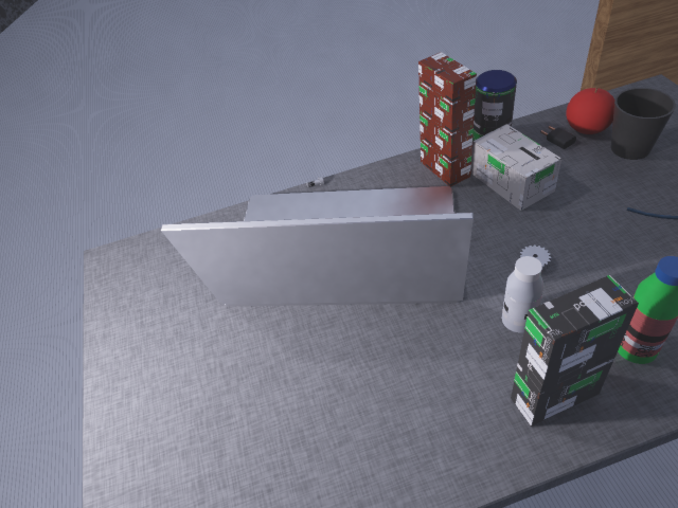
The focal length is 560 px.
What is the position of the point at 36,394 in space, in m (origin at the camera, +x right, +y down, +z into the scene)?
(-1.023, 0.475, 1.895)

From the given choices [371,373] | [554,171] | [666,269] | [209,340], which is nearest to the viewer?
[666,269]

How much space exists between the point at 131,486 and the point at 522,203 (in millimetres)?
664

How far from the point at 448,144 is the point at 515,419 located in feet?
1.404

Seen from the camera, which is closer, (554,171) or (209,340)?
(209,340)

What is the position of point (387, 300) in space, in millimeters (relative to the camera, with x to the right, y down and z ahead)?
(67, 64, 773)

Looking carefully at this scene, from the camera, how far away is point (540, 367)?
0.560 m

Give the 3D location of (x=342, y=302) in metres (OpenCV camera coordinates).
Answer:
(0.005, 0.068, 0.786)

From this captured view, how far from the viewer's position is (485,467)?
0.618m

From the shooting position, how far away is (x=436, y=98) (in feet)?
2.769

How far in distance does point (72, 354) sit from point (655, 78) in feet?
6.336

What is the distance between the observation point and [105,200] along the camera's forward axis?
256.3 centimetres

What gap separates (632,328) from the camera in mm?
645

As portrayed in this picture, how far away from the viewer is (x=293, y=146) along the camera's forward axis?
2659 mm

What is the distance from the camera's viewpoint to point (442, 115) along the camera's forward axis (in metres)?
0.852

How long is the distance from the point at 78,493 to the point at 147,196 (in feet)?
4.351

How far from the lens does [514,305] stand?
0.692 m

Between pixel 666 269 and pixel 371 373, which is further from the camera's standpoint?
pixel 371 373

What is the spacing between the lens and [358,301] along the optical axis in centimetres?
78.0

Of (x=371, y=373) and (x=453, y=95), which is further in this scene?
(x=453, y=95)

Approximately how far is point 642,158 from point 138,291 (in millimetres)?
837

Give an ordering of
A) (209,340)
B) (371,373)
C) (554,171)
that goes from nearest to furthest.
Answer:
(371,373), (209,340), (554,171)

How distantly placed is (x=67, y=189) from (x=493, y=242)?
238.5 cm
